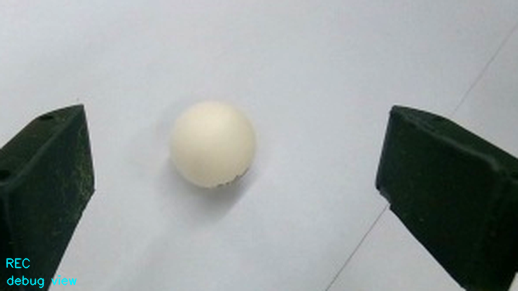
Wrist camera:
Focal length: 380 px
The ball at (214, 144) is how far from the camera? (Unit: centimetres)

16.1

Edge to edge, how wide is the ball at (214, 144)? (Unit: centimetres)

3.8

